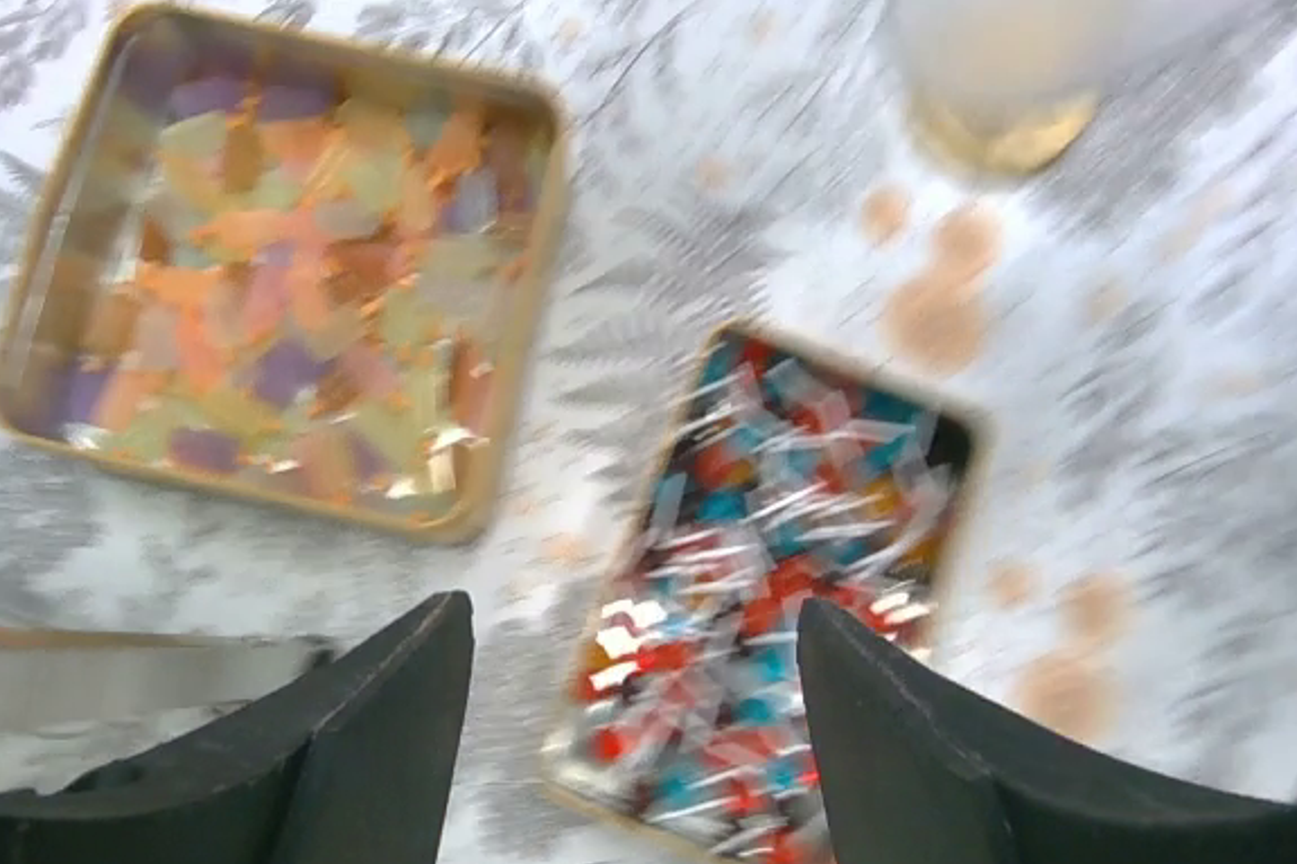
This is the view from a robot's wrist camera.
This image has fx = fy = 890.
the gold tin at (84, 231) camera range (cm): 35.4
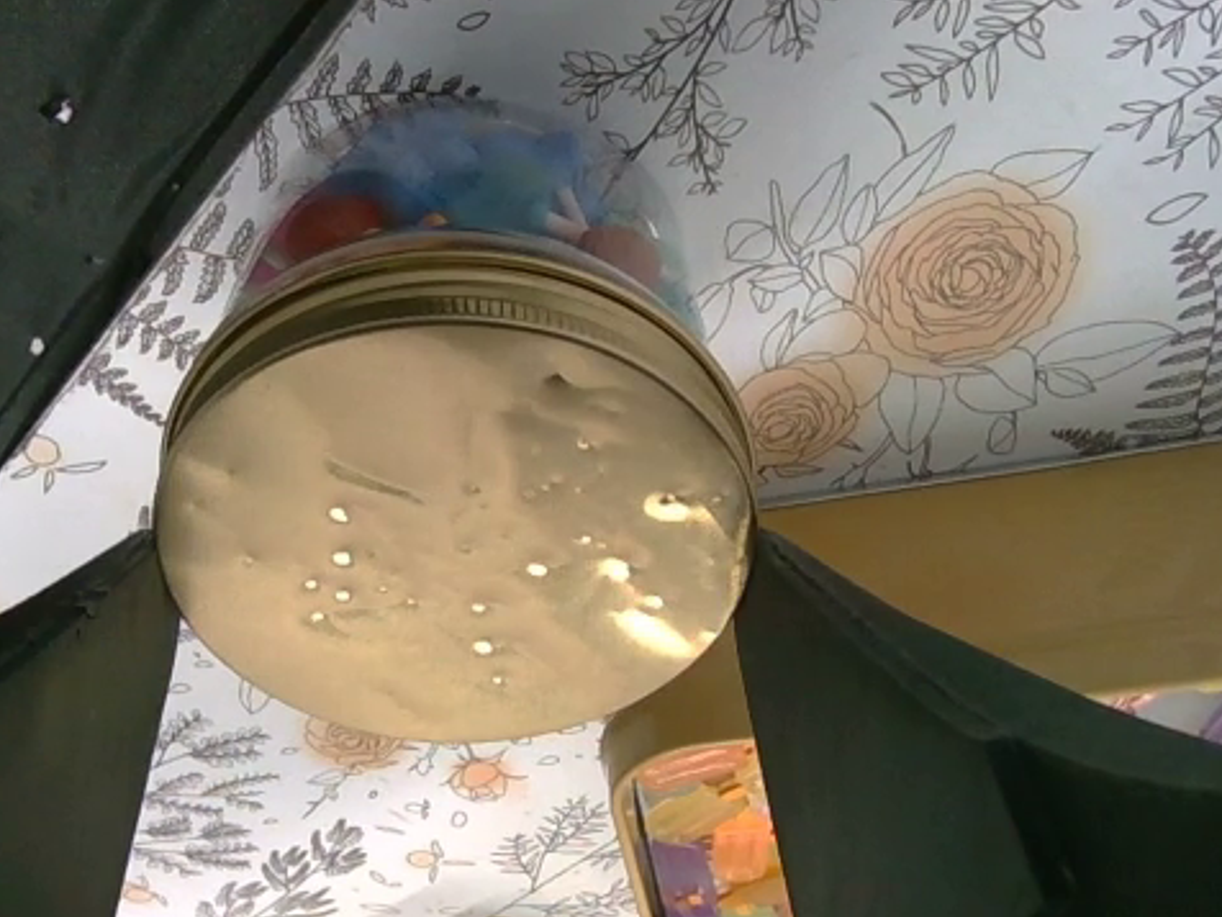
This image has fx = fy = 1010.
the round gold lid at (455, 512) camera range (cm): 12.8
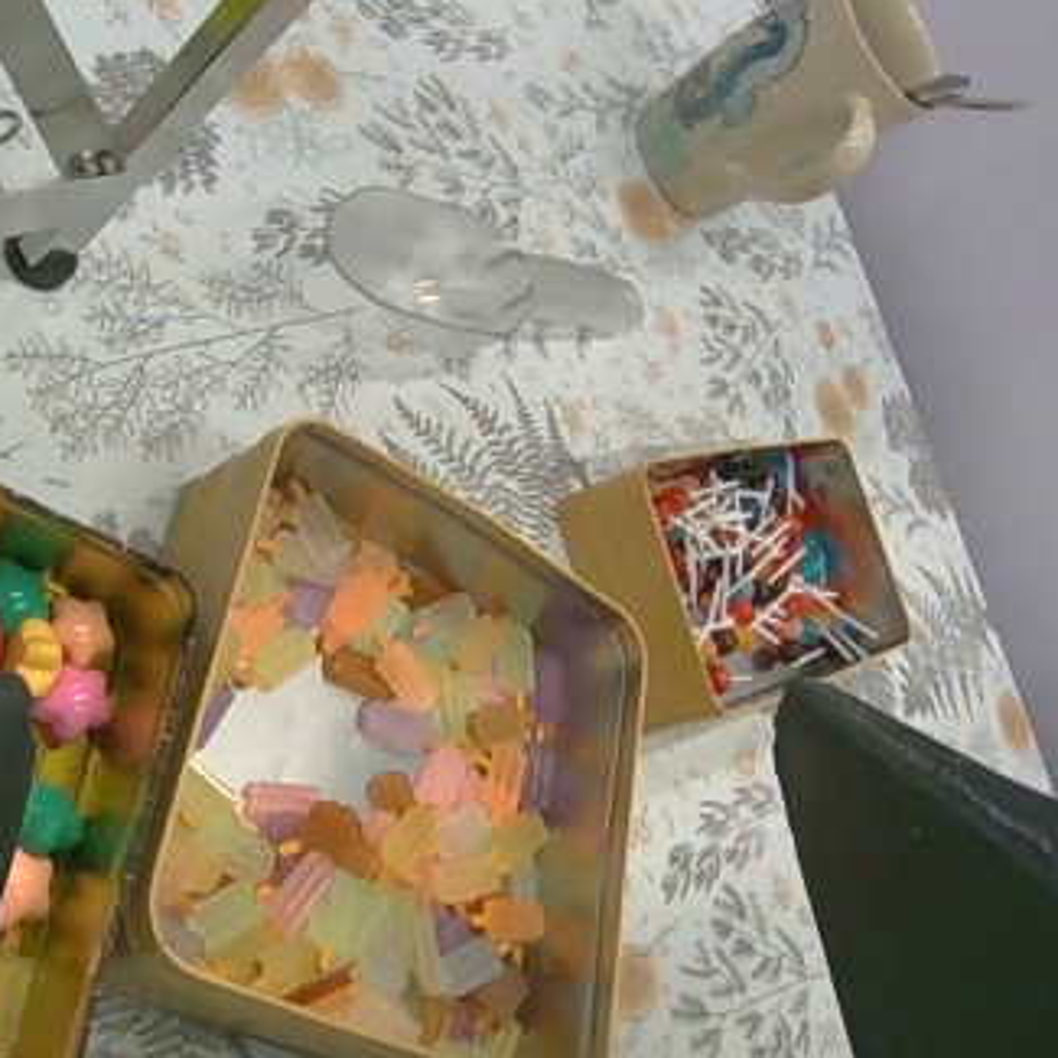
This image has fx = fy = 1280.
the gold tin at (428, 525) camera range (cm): 47.1
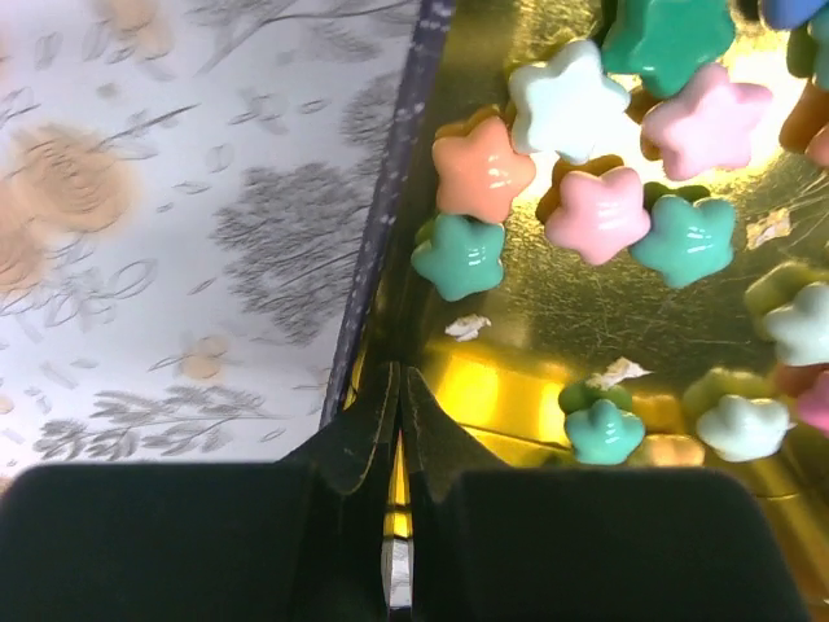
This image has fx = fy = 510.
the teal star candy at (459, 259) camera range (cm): 12.5
